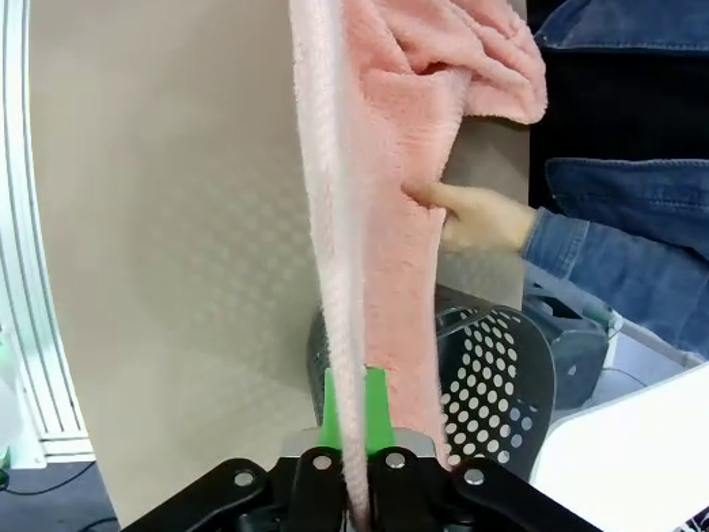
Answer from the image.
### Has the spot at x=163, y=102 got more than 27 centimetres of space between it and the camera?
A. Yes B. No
A. Yes

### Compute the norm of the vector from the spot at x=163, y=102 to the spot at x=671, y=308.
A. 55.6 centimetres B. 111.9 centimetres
A. 55.6 centimetres

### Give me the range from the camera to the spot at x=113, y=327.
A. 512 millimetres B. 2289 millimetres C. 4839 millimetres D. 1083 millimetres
A. 512 millimetres

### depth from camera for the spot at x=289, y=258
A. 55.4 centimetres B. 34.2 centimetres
A. 55.4 centimetres

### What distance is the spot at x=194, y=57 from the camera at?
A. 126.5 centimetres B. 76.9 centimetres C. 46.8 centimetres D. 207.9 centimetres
C. 46.8 centimetres

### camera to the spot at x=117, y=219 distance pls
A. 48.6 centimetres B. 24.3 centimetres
A. 48.6 centimetres

